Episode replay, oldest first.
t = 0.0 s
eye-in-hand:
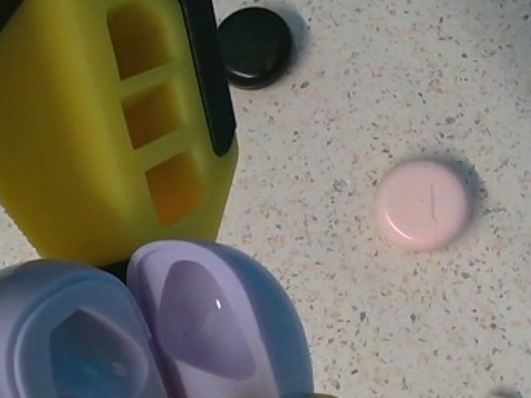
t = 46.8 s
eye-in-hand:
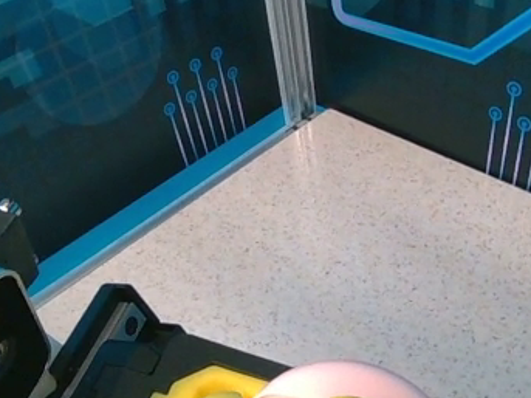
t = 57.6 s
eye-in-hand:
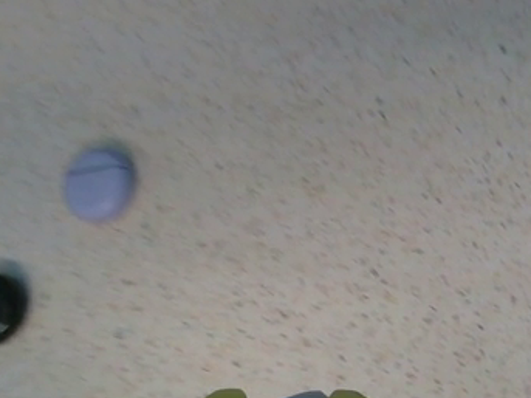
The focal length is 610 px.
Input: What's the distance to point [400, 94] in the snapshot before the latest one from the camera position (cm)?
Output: 80.4 cm.
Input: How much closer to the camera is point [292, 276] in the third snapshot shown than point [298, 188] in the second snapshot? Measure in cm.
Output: 42.4 cm.
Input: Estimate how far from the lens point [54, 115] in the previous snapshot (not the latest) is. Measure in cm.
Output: 70.0 cm.
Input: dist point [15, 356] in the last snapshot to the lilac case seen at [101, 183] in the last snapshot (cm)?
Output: 13.2 cm.
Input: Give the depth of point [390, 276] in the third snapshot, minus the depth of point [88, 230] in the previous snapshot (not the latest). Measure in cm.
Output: -45.4 cm.
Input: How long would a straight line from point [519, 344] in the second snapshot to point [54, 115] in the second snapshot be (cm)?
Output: 55.2 cm.
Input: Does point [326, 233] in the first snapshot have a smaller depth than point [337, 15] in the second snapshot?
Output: Yes.
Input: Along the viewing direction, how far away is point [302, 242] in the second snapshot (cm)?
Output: 70.9 cm.
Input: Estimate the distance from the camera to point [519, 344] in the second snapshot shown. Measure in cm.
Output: 56.4 cm.
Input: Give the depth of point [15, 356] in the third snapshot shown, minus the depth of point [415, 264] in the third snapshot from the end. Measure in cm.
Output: 8.7 cm.
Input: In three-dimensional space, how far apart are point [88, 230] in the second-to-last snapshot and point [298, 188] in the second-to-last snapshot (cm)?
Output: 27.9 cm.
